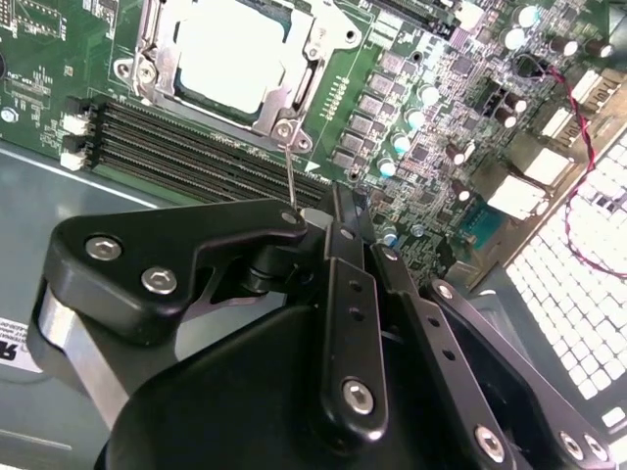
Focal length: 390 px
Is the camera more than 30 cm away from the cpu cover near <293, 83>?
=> Nope.
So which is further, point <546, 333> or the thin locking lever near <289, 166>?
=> The thin locking lever near <289, 166> is further.
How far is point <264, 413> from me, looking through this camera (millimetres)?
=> It's roughly 62 mm from the lens.
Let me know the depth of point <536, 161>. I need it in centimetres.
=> It's about 17.6 cm away.
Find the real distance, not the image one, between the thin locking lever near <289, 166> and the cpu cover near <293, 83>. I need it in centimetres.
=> It comes to 4.3 cm.
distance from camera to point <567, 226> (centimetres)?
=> It's roughly 16.9 cm from the lens.
